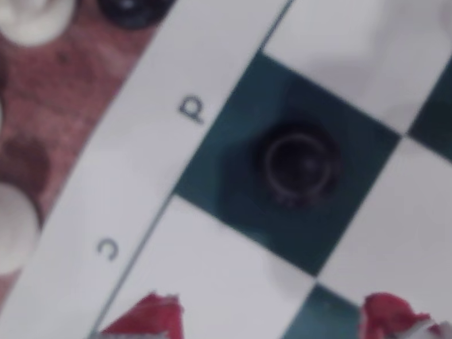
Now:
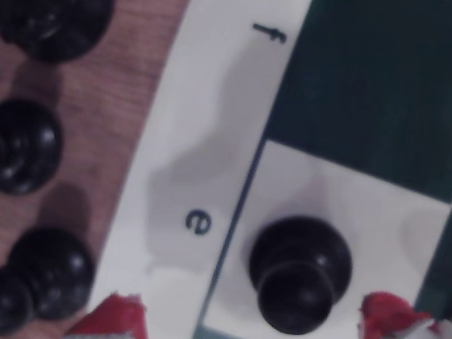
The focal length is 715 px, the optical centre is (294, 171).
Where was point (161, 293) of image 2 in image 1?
[235, 26]
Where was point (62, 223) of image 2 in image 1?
out of view
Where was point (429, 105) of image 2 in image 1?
out of view
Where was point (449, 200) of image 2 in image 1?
out of view
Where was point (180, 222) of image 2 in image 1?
out of view
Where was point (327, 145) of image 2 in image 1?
out of view
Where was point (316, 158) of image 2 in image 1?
out of view
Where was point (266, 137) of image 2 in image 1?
out of view
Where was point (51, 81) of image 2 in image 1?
out of view
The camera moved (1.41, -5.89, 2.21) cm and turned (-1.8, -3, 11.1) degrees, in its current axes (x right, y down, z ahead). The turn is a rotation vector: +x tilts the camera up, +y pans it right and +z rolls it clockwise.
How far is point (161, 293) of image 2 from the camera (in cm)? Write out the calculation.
Match in image 1: (235, 26)
Lens distortion: small
Without the rotation = (235, 26) rotated by (1.8, 3, -11.1) degrees = (243, 14)
Parallax in y = 14 − 293 = -279 px
Pixels from centre = 14 − 171 = -157 px
Depth = (focal length × move down − pixels from centre × move ahead) / parallax = (715 × (-5.89) − (-157) × 2.21) / (-279) = (-4211.35 − (-346.97)) / (-279) = -3864.38 / (-279) = 13.9 cm
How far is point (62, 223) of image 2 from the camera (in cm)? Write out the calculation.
Match in image 1: out of view, so can't triangulate
Estimated depth ≈ 13.5 cm
